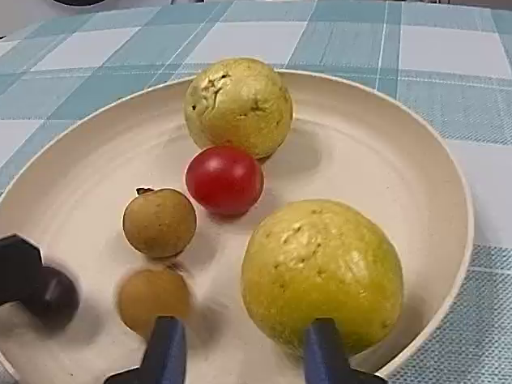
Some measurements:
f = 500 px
Query: If the image is split into two equal columns numbered 0 and 1 from the left, which holds the plate seen at (452, 189), column 0 or column 1?
Result: Column 1.
Query: If this photo were flipped vertically, which side would the plate seen at (452, 189) be on, right or left?
Result: Right.
